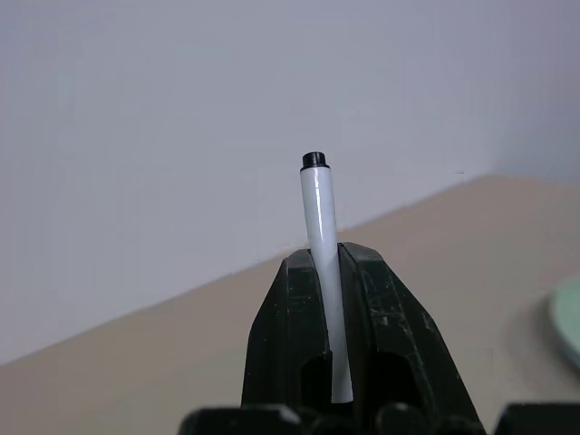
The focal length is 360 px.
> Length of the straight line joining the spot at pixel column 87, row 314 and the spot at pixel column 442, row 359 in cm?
Approx. 59.8 cm.
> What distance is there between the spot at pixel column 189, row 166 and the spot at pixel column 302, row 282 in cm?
Approx. 49.3 cm.
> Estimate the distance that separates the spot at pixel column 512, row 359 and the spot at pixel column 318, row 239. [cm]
Approx. 30.9 cm.
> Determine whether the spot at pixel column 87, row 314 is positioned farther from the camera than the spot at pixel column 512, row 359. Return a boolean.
True
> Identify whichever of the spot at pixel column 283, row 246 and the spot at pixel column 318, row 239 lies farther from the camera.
The spot at pixel column 283, row 246.
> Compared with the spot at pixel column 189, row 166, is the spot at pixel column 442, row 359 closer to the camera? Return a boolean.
True
